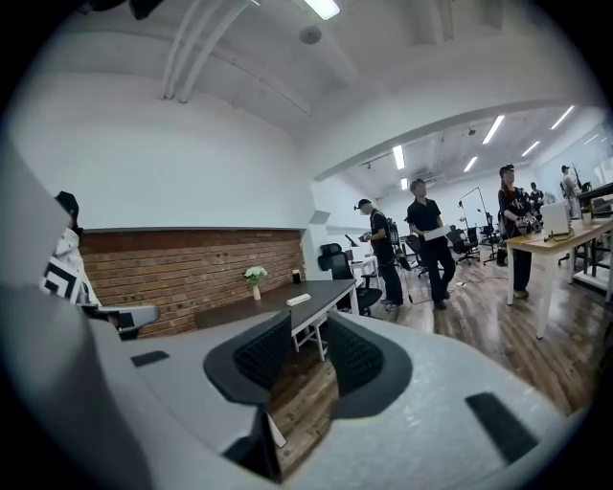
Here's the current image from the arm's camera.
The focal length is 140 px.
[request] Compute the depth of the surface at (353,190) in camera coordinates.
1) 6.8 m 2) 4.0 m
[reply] 2) 4.0 m
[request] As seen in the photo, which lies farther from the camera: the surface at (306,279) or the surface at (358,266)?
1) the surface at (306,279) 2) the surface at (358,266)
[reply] 2) the surface at (358,266)
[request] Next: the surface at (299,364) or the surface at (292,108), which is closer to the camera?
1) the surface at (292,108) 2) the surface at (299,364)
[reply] 2) the surface at (299,364)
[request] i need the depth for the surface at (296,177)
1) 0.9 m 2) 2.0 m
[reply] 2) 2.0 m
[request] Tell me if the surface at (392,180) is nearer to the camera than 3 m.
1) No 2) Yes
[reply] 1) No
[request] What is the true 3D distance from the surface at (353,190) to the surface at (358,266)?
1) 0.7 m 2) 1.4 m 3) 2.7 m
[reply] 3) 2.7 m
